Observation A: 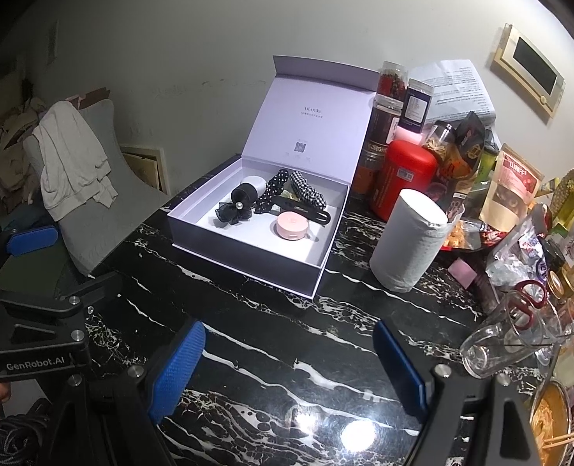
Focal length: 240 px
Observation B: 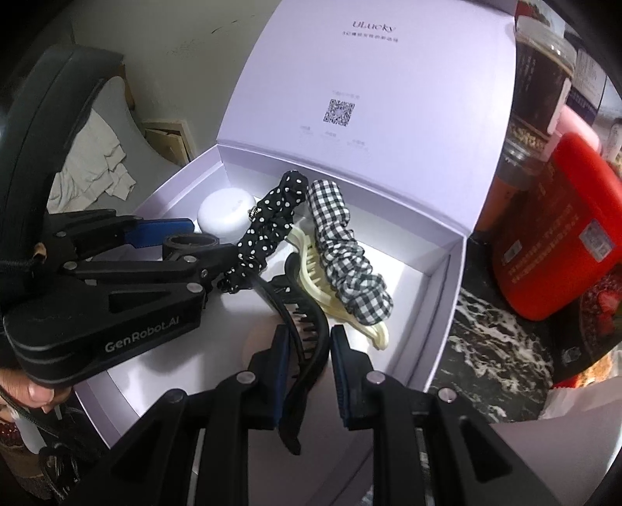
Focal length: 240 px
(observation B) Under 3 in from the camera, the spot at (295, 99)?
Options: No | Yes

No

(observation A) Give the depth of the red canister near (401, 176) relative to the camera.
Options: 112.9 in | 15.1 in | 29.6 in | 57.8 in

15.1 in

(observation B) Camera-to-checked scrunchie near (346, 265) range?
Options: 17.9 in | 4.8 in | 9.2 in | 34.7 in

4.8 in

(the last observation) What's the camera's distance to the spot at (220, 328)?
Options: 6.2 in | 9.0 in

6.2 in

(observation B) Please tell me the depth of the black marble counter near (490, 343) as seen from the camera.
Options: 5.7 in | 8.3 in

5.7 in

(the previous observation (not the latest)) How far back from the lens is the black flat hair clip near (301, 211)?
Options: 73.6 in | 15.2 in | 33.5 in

15.2 in

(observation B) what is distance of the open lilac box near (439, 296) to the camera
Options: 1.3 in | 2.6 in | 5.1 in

5.1 in

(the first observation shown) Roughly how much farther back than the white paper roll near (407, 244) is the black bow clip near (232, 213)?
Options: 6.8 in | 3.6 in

3.6 in

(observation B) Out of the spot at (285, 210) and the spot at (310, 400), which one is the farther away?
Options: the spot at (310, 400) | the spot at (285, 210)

the spot at (285, 210)

